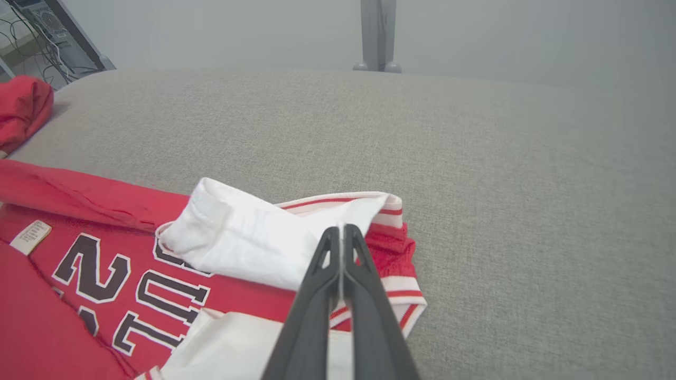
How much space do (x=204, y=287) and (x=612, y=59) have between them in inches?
28.11

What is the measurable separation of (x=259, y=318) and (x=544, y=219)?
8.62 inches

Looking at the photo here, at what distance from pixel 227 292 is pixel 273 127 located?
17.5 centimetres

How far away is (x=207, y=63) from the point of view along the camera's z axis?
76.1cm

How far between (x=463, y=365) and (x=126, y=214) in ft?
0.860

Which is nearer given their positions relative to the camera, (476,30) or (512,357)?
(512,357)

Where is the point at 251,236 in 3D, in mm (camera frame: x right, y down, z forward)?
(-44, 25, 136)

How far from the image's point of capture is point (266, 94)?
13.34 inches

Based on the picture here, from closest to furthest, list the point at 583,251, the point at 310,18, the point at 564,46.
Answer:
the point at 583,251
the point at 564,46
the point at 310,18

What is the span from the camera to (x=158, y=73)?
433 mm

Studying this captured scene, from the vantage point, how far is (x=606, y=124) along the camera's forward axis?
0.861 feet

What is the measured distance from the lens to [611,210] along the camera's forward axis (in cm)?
19.8

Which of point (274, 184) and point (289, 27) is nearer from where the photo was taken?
point (274, 184)

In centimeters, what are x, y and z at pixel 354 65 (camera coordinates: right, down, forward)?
(4.3, -30.2, 63.6)

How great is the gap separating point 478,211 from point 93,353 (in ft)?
0.968

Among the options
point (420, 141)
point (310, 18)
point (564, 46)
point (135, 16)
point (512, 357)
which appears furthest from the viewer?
point (135, 16)

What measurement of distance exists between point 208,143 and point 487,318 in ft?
0.961

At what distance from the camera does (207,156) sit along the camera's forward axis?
0.266 metres

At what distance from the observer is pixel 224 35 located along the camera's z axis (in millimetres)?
675

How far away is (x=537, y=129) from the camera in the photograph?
0.261 meters

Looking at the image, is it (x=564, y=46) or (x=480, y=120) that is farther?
(x=564, y=46)

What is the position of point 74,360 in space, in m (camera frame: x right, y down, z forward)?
(-0.175, 0.115, 0.162)

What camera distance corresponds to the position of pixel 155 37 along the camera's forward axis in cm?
74.6
